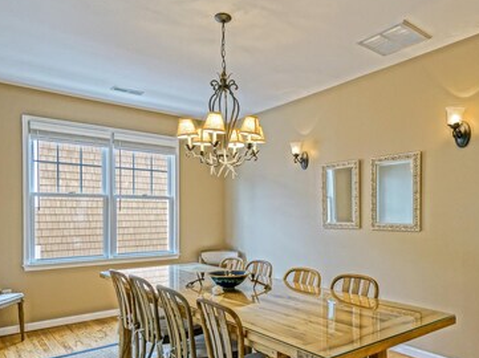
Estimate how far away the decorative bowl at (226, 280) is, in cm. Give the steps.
Endpoints: (209, 275), (247, 275)
Physical span ~ 28.3 cm
Apparent span = 247 - 209 = 38 px
Focal length ~ 390 px
Distance = focal length * physical span / apparent span = 390 * 28.3 / 38 = 290.4 cm
